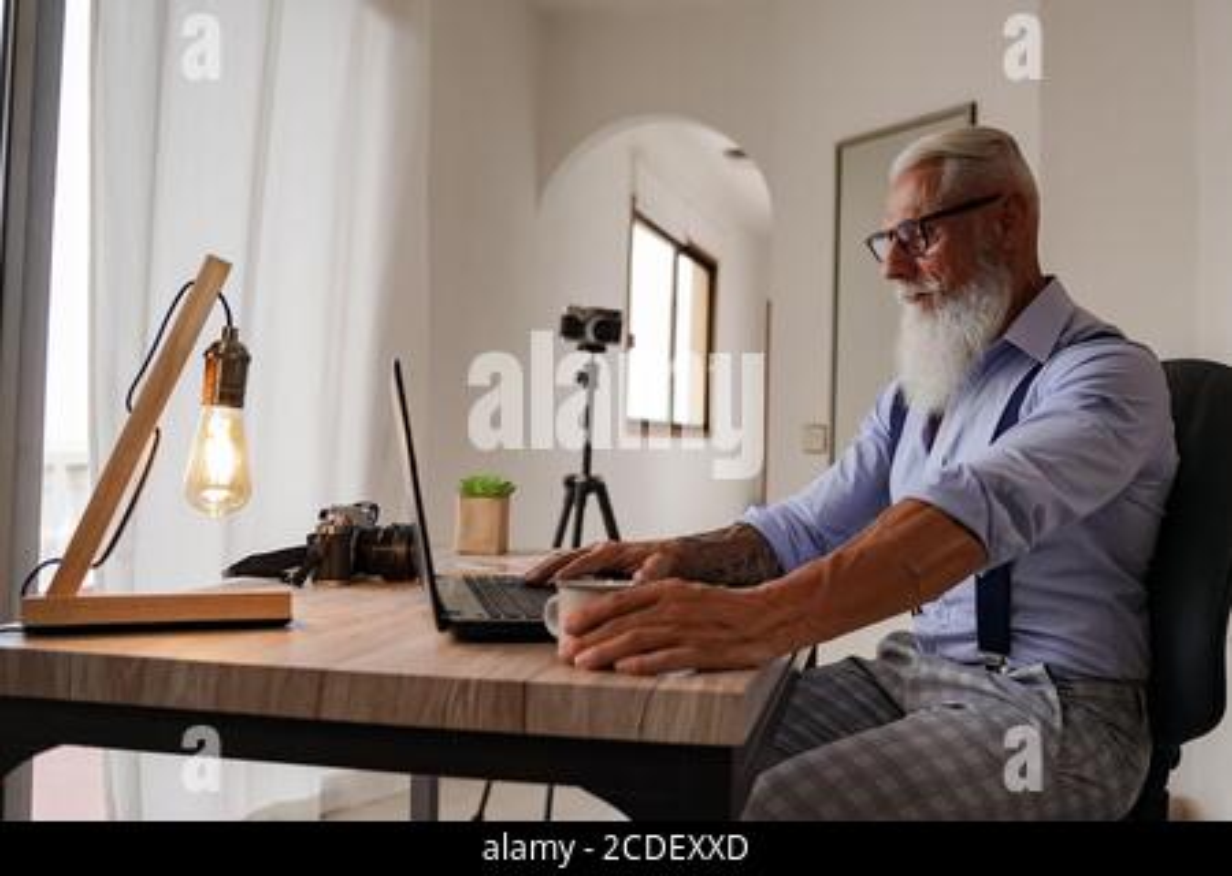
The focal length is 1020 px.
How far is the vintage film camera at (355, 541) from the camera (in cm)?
139.3
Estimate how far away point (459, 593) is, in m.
1.006
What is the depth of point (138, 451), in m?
0.944
